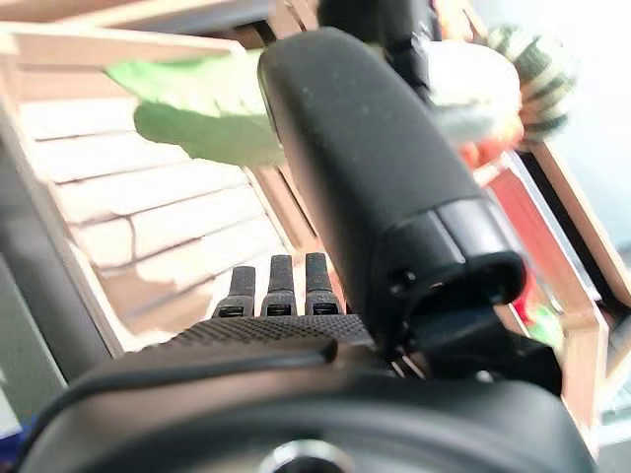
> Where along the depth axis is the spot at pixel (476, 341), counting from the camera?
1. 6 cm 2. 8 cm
1
